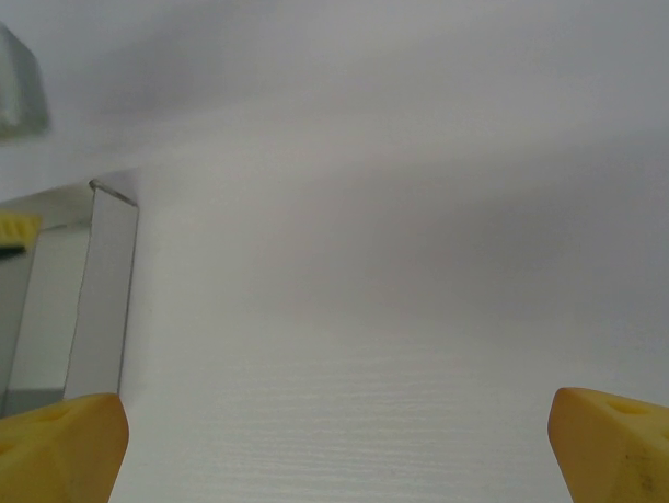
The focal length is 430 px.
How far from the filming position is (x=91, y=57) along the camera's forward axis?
1.223 feet

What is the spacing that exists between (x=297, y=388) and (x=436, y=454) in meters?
0.077

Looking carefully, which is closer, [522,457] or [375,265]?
[522,457]

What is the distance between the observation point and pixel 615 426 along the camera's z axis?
7.4 centimetres

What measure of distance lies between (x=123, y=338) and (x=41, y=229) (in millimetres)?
127

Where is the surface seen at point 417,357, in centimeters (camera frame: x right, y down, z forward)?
(4.2, 5.4, 21.8)

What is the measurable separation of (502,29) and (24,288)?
37.4 cm

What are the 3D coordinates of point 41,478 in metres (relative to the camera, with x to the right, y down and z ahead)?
(-0.048, 0.037, 0.069)

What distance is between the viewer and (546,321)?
0.674 feet

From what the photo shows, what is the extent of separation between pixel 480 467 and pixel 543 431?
0.033 m

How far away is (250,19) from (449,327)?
0.903ft

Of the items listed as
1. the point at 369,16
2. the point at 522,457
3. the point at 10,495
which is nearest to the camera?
the point at 10,495

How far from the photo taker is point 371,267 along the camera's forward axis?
23.9 centimetres

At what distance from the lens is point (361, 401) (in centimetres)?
21.9

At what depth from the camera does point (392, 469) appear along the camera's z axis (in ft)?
0.674

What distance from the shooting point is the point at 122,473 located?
245 millimetres

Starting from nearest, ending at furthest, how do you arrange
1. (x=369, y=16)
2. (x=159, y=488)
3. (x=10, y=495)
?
(x=10, y=495)
(x=159, y=488)
(x=369, y=16)

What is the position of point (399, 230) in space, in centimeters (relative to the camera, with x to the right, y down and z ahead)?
(3.6, -1.2, 24.1)

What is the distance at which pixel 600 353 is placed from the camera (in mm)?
195

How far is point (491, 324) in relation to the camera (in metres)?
0.212

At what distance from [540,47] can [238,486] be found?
300mm

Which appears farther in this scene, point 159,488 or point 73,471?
point 159,488
